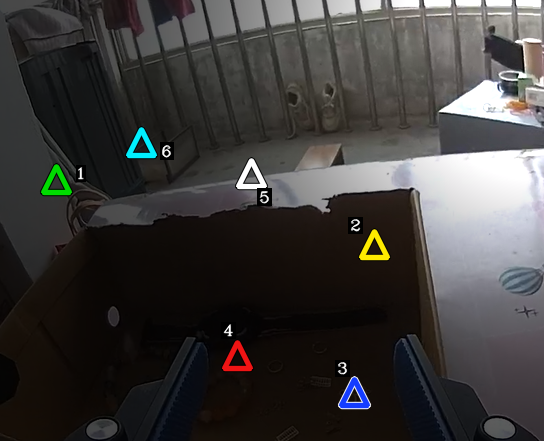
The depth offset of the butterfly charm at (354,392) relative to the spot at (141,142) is -85.6 inches.
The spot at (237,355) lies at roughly 13.8 inches from the camera.
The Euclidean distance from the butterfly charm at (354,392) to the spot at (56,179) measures 50.3 inches.
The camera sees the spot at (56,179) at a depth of 49.9 inches.
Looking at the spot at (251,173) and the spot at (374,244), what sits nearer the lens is the spot at (374,244).
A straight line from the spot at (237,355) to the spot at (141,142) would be 91.6 inches long.
